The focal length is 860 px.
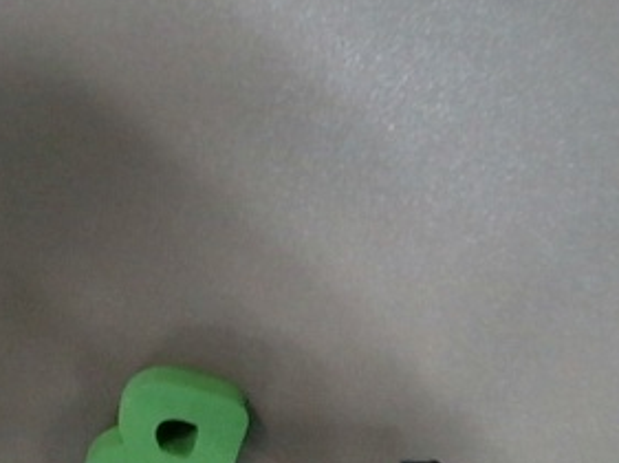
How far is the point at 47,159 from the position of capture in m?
0.143

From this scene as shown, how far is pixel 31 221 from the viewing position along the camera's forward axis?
0.145 m

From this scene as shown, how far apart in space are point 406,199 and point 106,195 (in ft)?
0.172

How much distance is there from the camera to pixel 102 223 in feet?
0.480

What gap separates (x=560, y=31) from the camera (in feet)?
0.496

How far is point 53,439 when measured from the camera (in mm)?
152

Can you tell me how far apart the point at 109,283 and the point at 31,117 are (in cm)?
3.2

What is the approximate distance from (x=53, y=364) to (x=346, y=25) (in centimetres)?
7.9

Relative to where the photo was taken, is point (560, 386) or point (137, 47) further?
point (560, 386)

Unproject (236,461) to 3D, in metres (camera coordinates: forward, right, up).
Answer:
(0.157, -0.014, -0.042)

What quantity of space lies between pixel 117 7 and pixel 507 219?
0.254 ft

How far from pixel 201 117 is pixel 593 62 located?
0.069m

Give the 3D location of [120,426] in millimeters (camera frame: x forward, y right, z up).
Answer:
(146, -33, -33)

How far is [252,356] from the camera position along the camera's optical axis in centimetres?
15.4

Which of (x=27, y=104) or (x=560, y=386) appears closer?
(x=27, y=104)

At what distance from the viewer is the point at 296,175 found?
0.149 m

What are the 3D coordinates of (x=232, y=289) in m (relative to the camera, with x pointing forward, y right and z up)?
(0.151, -0.014, -0.010)

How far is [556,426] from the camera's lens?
164 millimetres

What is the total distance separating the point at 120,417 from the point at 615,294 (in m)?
0.091

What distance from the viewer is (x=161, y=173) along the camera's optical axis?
0.146 meters
